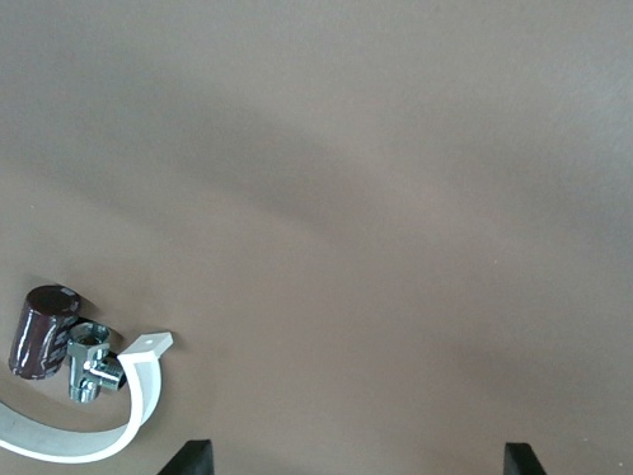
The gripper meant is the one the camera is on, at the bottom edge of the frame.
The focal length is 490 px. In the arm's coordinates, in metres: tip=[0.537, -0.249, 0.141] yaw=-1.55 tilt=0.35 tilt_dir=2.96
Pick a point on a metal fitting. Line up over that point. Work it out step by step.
Metal fitting: at (90, 362)
Going straight down, the gripper lands at: (389, 284)
Error right in the picture ≈ -0.197 m
Error up in the picture ≈ -0.053 m
Picture right, in the arm's axes = (cos(yaw), sin(yaw)) = (cos(-1.55), sin(-1.55)) = (0.021, -1.000)
Picture up, in the arm's axes = (-sin(yaw), cos(yaw)) = (1.000, 0.021)
Move = error right × picture right + error up × picture up = -0.197 × (0.021, -1.000) + (-0.053) × (1.000, 0.021) = (-0.057, 0.196) m
Target = tip + move = (0.537, -0.249) + (-0.057, 0.196) = (0.480, -0.053) m
Length of the move = √((-0.057)² + 0.196²) = 0.204 m
Lined up before the move (within 0.02 m)? 0.204 ≥ 0.02, so no
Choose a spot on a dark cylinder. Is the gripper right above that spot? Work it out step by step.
Dark cylinder: at (42, 332)
Going straight down, the gripper lands at: (389, 284)
Error right in the picture ≈ -0.217 m
Error up in the picture ≈ -0.026 m
Picture right, in the arm's axes = (cos(yaw), sin(yaw)) = (cos(-1.55), sin(-1.55)) = (0.021, -1.000)
Picture up, in the arm's axes = (-sin(yaw), cos(yaw)) = (1.000, 0.021)
Move = error right × picture right + error up × picture up = -0.217 × (0.021, -1.000) + (-0.026) × (1.000, 0.021) = (-0.031, 0.216) m
Target = tip + move = (0.537, -0.249) + (-0.031, 0.216) = (0.506, -0.033) m
Length of the move = √((-0.031)² + 0.216²) = 0.218 m
Lined up (within 0.02 m)? 0.218 ≥ 0.02, so no
